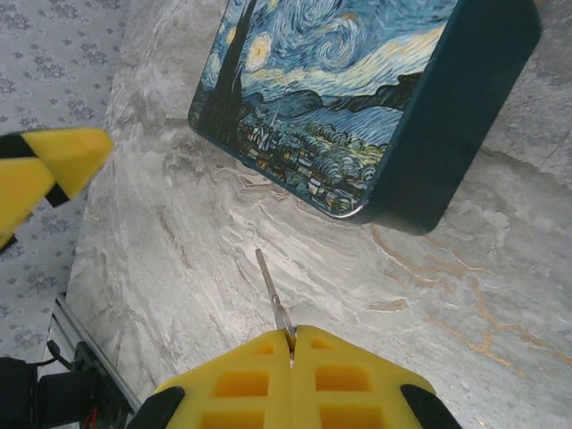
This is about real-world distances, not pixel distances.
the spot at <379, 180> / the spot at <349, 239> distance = 3.9 inches
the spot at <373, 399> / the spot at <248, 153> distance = 6.1 inches
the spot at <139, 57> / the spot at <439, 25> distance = 22.8 inches
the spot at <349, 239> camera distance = 9.0 inches
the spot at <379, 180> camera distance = 5.3 inches
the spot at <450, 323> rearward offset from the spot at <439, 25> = 2.0 inches
